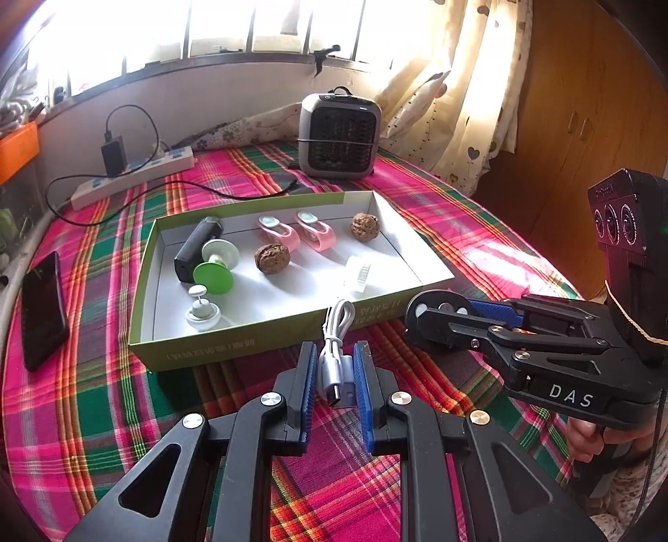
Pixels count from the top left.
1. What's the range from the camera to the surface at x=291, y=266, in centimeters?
22.7 cm.
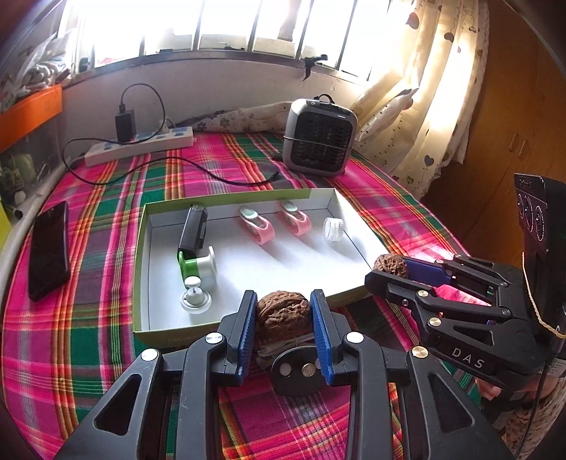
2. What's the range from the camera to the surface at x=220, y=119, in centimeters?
45.6 cm.
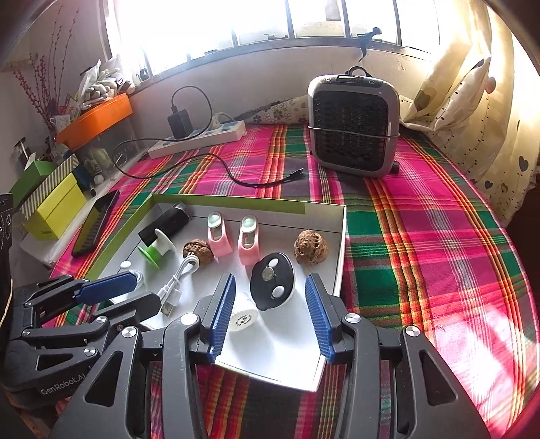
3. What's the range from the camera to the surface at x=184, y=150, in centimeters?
44.0 cm.
